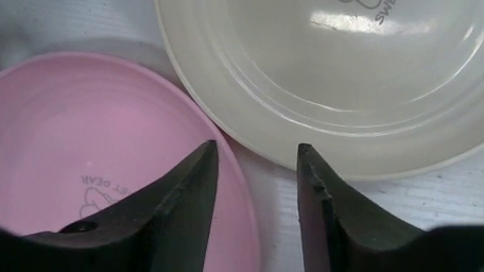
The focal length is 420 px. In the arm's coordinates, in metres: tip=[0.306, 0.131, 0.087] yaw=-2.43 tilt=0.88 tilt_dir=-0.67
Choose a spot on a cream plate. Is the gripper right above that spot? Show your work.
Cream plate: pixel (380, 5)
Spot straight below the gripper: (293, 135)
Offset right in the picture ~ 0.044 m
Offset up in the picture ~ 0.065 m
Picture right, in the arm's axes = (cos(yaw), sin(yaw)) = (cos(-2.43), sin(-2.43)) = (-0.757, -0.653)
Picture up, in the arm's axes = (-sin(yaw), cos(yaw)) = (0.653, -0.757)
Move = offset right * picture right + offset up * picture up = 0.044 * (-0.757, -0.653) + 0.065 * (0.653, -0.757) = (0.009, -0.078) m
Goal = tip + move = (0.306, 0.131) + (0.009, -0.078) = (0.315, 0.053) m
Distance to move = sqrt(0.009**2 + (-0.078)**2) = 0.079 m
Lined up (within 0.02 m)? 0.079 >= 0.02, so no
